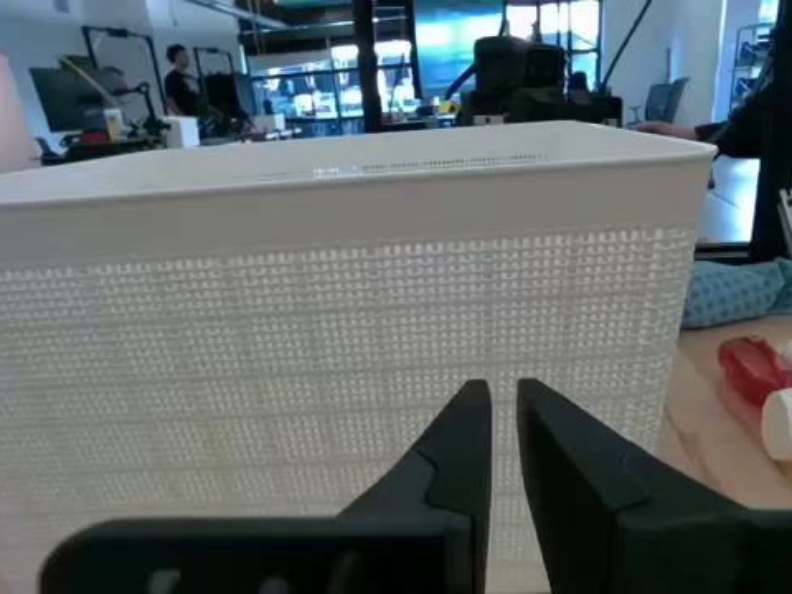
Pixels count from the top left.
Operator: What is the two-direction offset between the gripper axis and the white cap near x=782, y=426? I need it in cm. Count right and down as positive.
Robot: (21.4, 14.4)
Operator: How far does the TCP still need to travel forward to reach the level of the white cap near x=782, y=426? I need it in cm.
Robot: 21.0
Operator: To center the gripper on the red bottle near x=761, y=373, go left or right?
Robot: right
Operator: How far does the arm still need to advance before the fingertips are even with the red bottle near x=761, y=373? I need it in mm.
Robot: 276
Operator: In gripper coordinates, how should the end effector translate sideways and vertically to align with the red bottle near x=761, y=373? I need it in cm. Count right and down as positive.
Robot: (23.4, 13.8)
